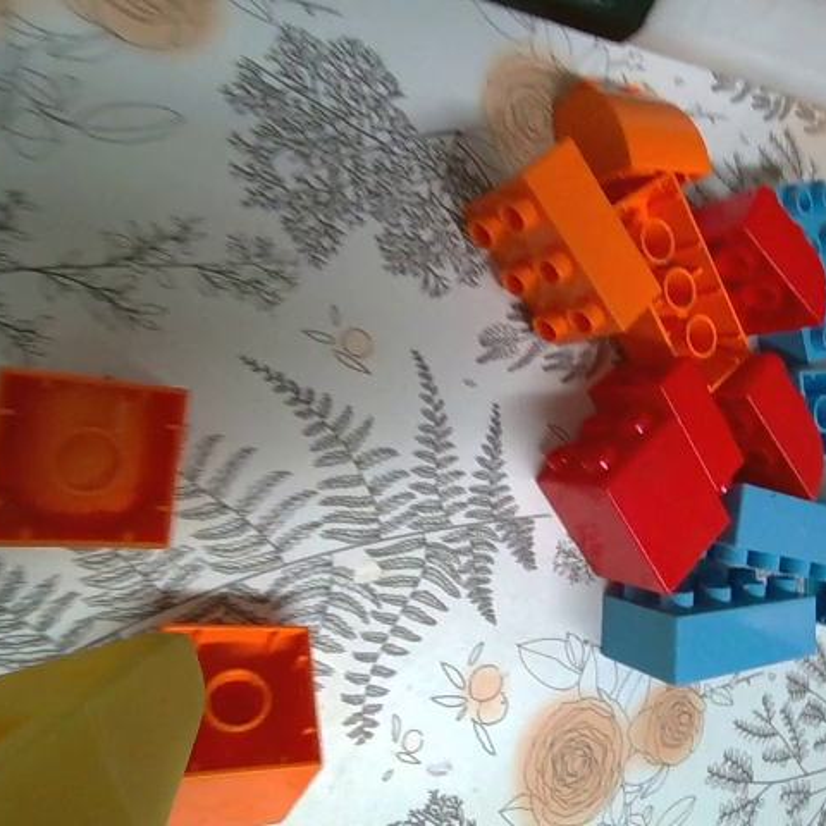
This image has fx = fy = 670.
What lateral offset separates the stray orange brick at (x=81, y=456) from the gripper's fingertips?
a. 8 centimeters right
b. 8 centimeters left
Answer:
b
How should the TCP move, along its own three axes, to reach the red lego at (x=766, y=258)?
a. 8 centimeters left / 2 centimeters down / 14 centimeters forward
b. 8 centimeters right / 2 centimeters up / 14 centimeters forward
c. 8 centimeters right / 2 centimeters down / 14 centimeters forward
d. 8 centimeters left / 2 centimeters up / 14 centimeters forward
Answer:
b
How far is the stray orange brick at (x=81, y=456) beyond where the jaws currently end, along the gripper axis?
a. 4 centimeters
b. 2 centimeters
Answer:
a
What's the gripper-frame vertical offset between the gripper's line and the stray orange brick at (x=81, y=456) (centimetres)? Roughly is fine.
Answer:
1 centimeter up
